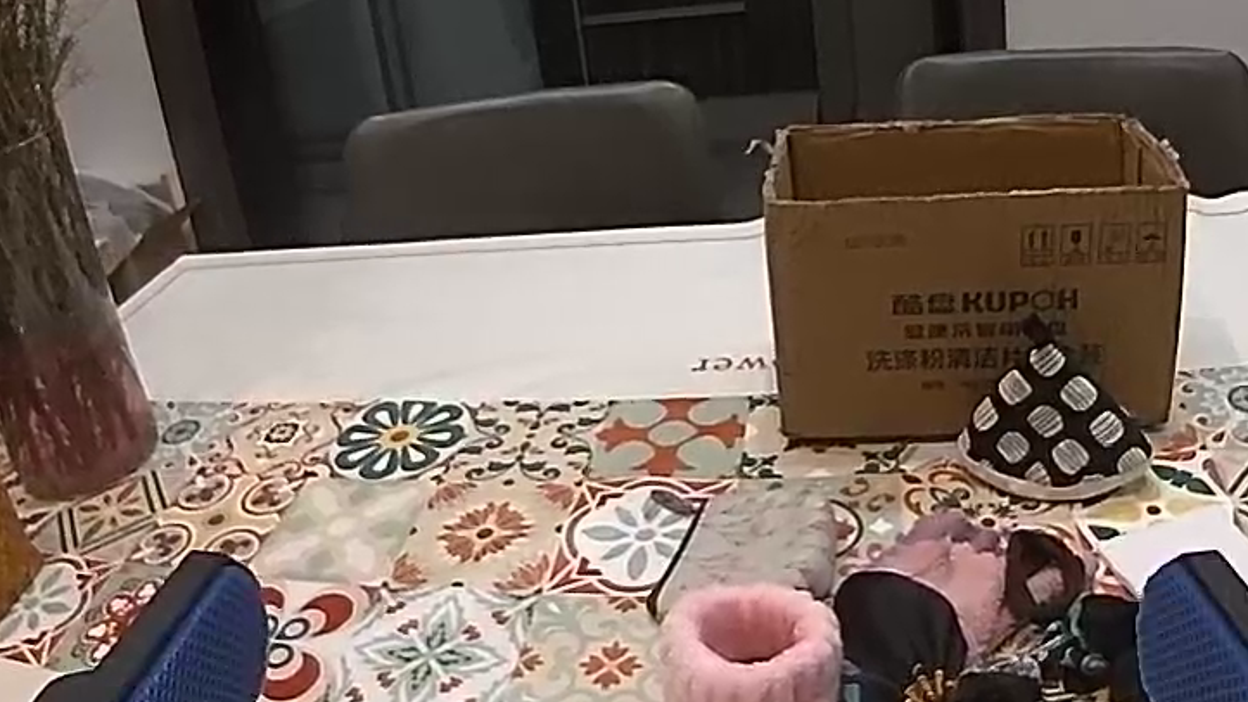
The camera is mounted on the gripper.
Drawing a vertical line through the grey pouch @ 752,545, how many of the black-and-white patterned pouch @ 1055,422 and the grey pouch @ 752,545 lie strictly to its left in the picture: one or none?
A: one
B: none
B: none
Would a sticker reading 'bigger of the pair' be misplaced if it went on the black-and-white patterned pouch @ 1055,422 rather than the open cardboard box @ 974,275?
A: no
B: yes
B: yes
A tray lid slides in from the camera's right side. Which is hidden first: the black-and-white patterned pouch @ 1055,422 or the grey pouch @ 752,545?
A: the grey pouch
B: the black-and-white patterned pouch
B: the black-and-white patterned pouch
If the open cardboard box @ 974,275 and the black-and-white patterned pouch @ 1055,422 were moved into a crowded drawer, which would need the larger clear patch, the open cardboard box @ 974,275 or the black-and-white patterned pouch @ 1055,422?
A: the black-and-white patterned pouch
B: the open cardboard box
B: the open cardboard box
